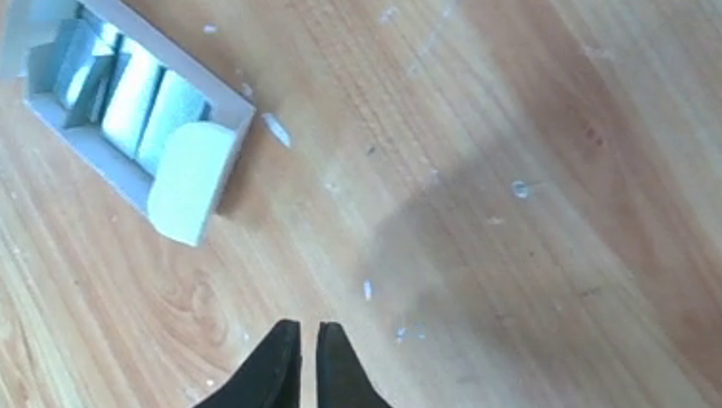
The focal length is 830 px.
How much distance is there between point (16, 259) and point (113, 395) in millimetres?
50

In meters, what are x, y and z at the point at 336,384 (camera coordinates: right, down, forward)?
(-0.003, 0.024, 0.108)

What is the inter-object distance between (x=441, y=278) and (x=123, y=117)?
8.2 cm

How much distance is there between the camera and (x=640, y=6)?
0.127 meters

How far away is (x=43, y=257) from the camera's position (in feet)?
0.749

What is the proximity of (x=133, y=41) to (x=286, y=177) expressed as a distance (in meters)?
0.045

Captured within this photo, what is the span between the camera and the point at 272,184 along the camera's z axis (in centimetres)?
17.5

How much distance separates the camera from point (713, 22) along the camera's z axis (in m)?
0.122

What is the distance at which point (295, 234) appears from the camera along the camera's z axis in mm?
175

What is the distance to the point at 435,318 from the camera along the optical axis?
159mm

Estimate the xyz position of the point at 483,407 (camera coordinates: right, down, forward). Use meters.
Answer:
(0.023, 0.039, 0.157)

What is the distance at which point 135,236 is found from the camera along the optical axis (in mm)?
204

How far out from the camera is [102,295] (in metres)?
0.216

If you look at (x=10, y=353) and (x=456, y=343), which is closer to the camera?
(x=456, y=343)

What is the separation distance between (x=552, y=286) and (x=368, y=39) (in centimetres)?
5.6

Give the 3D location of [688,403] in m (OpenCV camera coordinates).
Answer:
(0.054, 0.033, 0.135)

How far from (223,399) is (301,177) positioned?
75 mm

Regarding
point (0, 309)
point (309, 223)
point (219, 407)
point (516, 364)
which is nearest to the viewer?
point (219, 407)

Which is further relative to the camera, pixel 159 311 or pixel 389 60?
pixel 159 311

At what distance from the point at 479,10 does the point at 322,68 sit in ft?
0.114

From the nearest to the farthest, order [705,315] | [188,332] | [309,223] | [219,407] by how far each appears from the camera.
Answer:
[219,407], [705,315], [309,223], [188,332]

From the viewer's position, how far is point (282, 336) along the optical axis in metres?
0.131

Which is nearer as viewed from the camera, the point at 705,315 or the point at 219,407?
the point at 219,407
